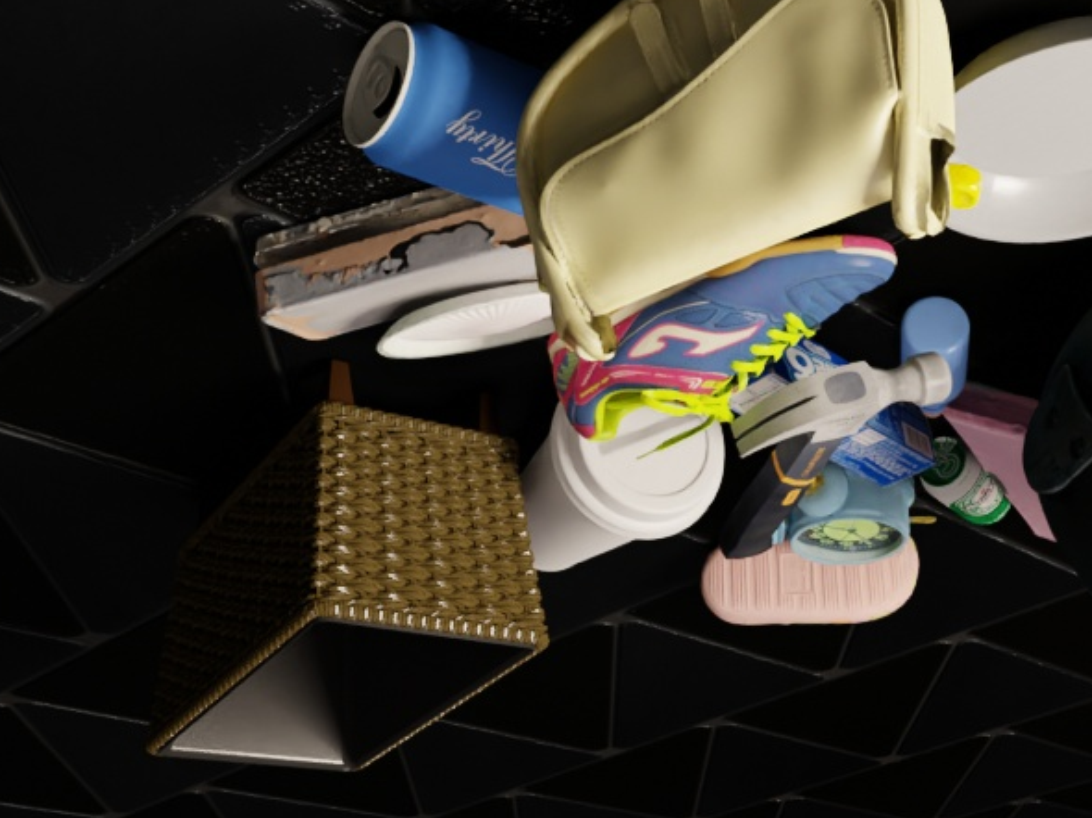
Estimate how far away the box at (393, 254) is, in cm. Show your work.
Edges: (258, 300), (525, 224)
Real span parallel to the image plane ~ 17.2 cm
Span in pixels = sqrt((525 - 258)**2 + (300 - 224)**2) = 278 px
Focal length ~ 1700 px
Depth = focal length * real span / span in pixels = 1700 * 17.2 / 278 = 105.2 cm
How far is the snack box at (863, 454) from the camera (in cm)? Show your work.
Edges: (770, 370), (932, 466)
Real span parallel to the image plane ~ 14.1 cm
Span in pixels = sqrt((932 - 770)**2 + (466 - 370)**2) = 188 px
Depth = focal length * real span / span in pixels = 1700 * 14.1 / 188 = 127.5 cm
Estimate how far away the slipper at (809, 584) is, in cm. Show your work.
Edges: (700, 585), (917, 581)
Real span parallel to the image plane ~ 19.7 cm
Span in pixels = sqrt((917 - 700)**2 + (585 - 581)**2) = 217 px
Depth = focal length * real span / span in pixels = 1700 * 19.7 / 217 = 154.3 cm
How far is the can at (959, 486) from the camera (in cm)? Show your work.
Edges: (932, 439), (1005, 517)
Real span parallel to the image plane ~ 8.9 cm
Span in pixels = sqrt((1005 - 932)**2 + (517 - 439)**2) = 107 px
Depth = focal length * real span / span in pixels = 1700 * 8.9 / 107 = 141.4 cm
